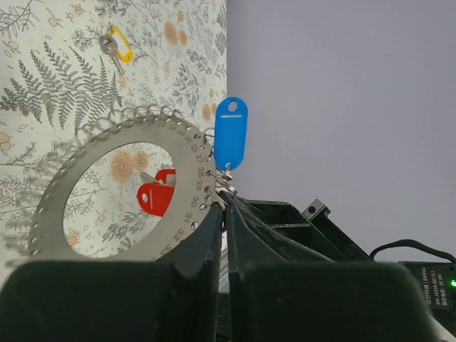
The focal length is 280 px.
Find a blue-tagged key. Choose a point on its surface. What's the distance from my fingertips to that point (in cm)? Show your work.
Where the fingertips would meet: at (222, 209), depth ≈ 14.9 cm
Blue-tagged key: at (231, 114), depth ≈ 17.0 cm
Forward = object depth − fingertip depth = 17.0 − 14.9 = 2.1 cm
Right of the fingertips ≈ 0.5 cm
Down from the fingertips ≈ -5.6 cm
Total distance = √(forward² + right² + down²) = √(2.1² + 0.5² + (-5.6)²) = 6.0 cm
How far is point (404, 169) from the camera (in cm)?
64.6
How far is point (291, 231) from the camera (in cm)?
19.1
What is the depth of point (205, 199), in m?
0.164
